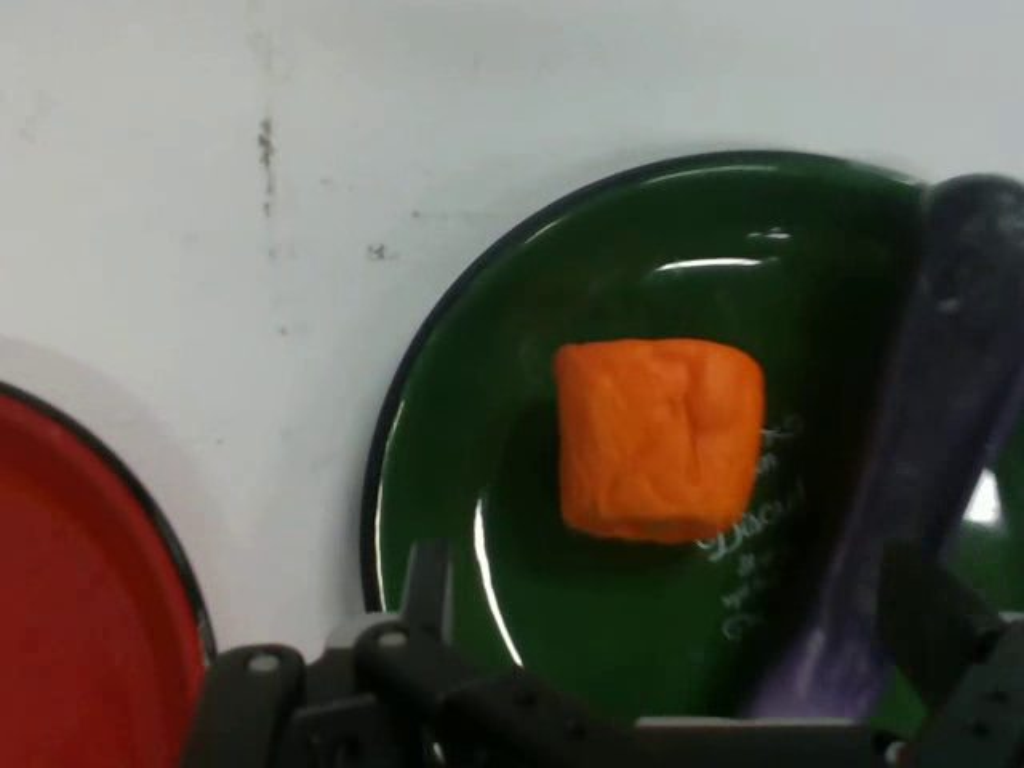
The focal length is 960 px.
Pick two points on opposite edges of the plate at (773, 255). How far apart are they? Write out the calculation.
Physical span: about 12.6 cm
Opposite edges: (424, 322), (851, 481)
Span in pixels = sqrt((851 - 424)^2 + (481 - 322)^2) = 456 px
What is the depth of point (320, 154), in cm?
33.6
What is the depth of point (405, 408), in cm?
27.9
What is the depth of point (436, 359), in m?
0.28
